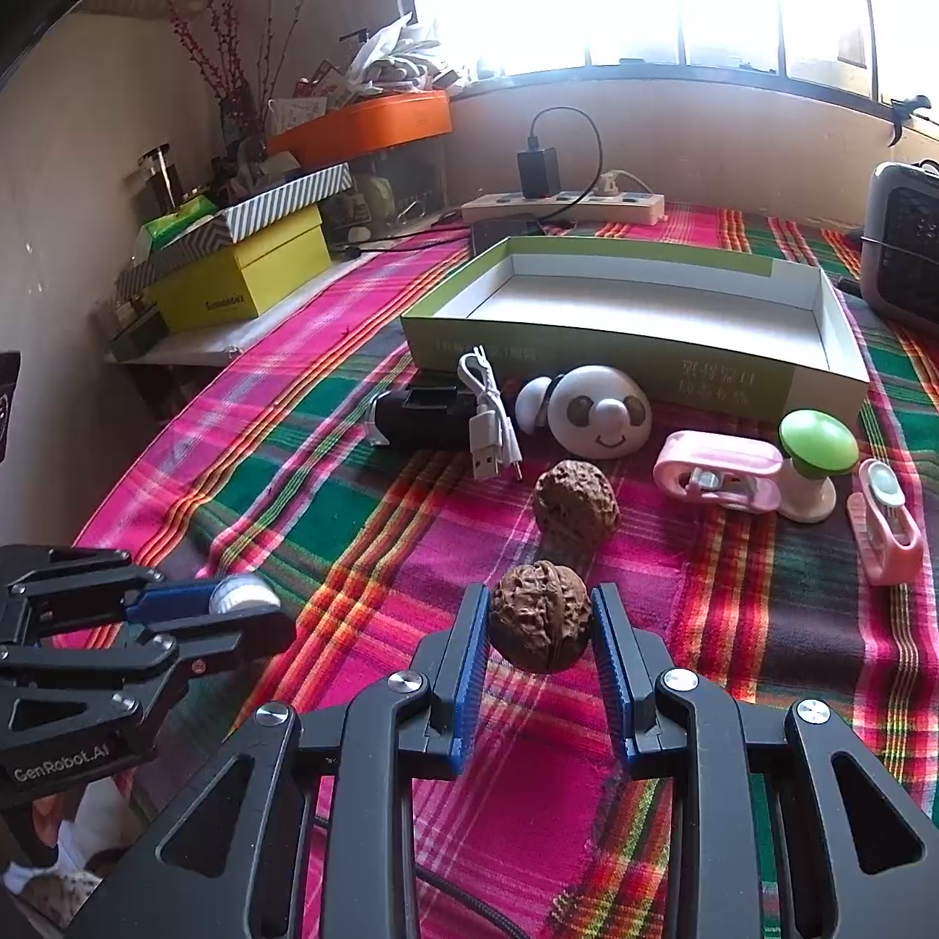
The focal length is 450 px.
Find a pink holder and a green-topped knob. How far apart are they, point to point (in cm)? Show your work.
Pink holder: at (702, 467), depth: about 15.1 cm
Green-topped knob: at (822, 448), depth: about 13.5 cm
Difference in the image plane: about 4.4 cm
Depth difference = 15.1 - 13.5 = 1.6 cm
Total distance = sqrt(difference in the image plane^2 + depth difference^2) = sqrt(4.4^2 + 1.6^2) = 4.7 cm
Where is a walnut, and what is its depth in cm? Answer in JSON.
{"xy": [541, 611], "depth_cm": 10.7}
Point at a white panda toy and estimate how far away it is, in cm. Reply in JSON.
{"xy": [594, 409], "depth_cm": 17.6}
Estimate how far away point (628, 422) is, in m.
0.177
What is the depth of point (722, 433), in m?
0.188
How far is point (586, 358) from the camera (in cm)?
20.3
